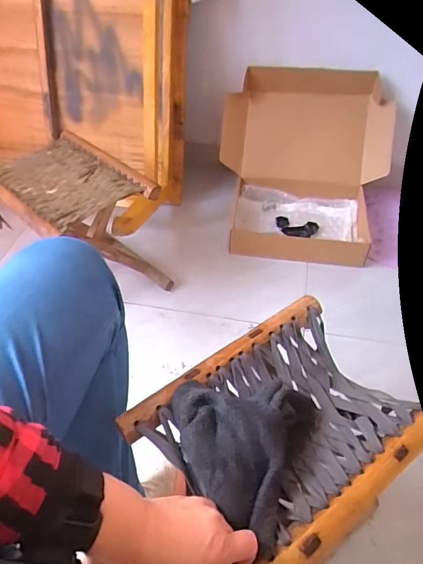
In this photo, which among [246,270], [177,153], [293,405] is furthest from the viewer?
[177,153]

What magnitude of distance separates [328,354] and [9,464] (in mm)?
413

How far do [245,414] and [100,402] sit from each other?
0.550ft

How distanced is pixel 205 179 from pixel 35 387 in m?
0.970

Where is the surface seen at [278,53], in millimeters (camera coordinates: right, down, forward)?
(188, -643, 1210)

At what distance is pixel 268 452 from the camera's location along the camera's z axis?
1.452 ft

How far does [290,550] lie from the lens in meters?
0.394

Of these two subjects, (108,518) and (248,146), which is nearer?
(108,518)

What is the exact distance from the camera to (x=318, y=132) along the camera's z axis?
1220 mm

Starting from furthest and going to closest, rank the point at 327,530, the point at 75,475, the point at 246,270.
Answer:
1. the point at 246,270
2. the point at 327,530
3. the point at 75,475

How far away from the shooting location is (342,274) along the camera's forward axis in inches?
43.02

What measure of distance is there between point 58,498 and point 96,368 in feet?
0.599

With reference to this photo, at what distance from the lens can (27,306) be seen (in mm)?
435

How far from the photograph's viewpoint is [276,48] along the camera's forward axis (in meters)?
1.197

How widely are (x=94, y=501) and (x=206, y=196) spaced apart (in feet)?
3.451

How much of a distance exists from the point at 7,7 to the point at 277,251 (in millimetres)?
1014

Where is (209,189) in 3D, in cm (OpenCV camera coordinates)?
(-0.6, -27.5, 128.1)

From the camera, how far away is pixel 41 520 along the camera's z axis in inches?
11.85

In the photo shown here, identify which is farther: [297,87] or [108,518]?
[297,87]

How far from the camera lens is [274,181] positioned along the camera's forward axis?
1.296m

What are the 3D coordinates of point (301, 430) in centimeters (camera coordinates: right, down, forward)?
(10.4, 17.2, 49.8)

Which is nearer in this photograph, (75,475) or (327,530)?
(75,475)

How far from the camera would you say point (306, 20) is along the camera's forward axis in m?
1.123
